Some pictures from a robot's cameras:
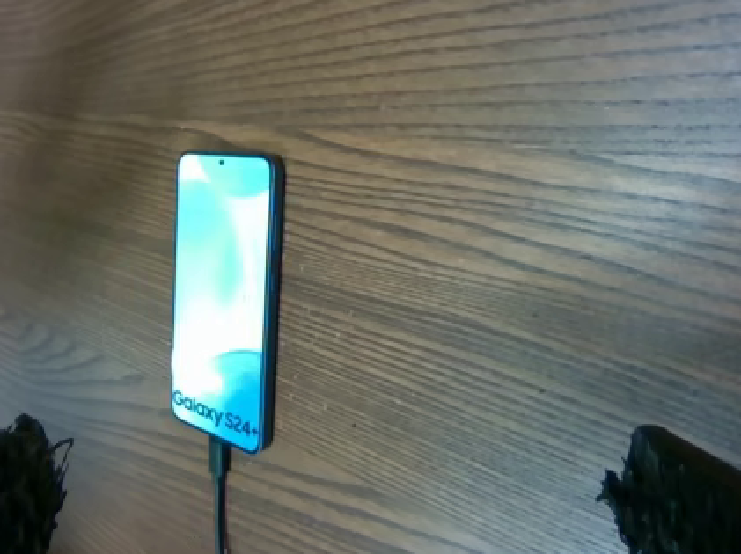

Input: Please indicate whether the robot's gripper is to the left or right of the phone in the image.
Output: Right
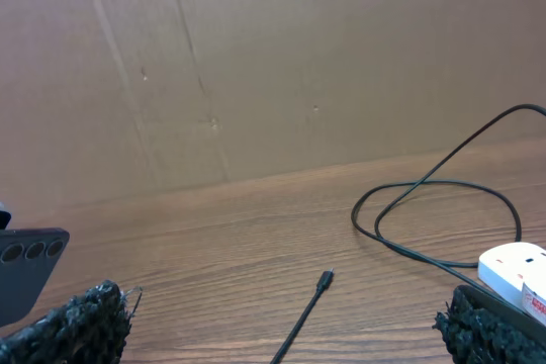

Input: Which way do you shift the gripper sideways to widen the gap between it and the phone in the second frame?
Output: Right
